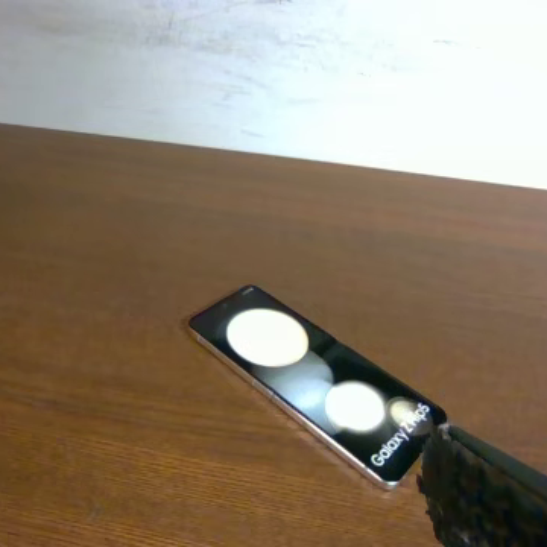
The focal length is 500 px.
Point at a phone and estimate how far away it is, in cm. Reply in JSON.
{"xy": [373, 418], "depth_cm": 29.6}
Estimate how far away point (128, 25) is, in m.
0.549
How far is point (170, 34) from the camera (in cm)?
54.7
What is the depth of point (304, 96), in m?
0.562
